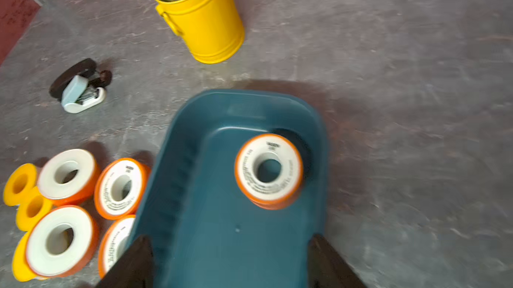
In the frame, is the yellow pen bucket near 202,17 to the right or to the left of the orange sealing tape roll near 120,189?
right

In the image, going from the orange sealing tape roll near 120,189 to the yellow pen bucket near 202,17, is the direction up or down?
up

